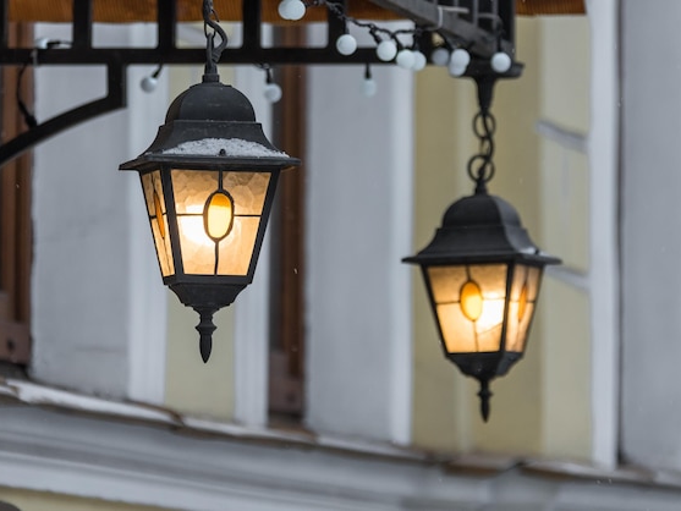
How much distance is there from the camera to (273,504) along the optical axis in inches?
466

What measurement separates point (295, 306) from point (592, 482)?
3.98 ft

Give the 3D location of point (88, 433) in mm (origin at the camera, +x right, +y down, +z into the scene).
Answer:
(-676, 477, 10421)

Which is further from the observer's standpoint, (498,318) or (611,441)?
(611,441)

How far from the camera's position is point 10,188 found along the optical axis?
11.1 m

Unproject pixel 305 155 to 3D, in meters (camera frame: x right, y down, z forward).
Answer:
(-0.13, -0.35, 13.70)

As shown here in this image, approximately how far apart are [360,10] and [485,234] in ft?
2.50

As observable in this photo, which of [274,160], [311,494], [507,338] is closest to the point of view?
[274,160]

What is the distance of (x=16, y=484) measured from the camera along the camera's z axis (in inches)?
398

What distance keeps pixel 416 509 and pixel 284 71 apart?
164cm

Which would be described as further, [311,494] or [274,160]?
[311,494]

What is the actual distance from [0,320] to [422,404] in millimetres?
3348

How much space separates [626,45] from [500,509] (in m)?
3.13

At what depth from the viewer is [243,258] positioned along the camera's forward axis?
7.93m

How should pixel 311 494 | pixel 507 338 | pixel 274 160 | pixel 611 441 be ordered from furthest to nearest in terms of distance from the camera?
1. pixel 611 441
2. pixel 311 494
3. pixel 507 338
4. pixel 274 160

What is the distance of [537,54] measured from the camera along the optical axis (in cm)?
1403

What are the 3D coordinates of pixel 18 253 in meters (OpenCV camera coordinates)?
(-0.93, -0.01, 11.18)

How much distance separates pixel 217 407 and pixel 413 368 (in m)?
2.09

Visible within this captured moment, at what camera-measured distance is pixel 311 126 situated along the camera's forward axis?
13694 mm

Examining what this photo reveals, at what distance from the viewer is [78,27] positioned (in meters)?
9.12

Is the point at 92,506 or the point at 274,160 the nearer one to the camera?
the point at 274,160

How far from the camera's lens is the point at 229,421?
12.0 m

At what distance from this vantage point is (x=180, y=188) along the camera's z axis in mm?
7897
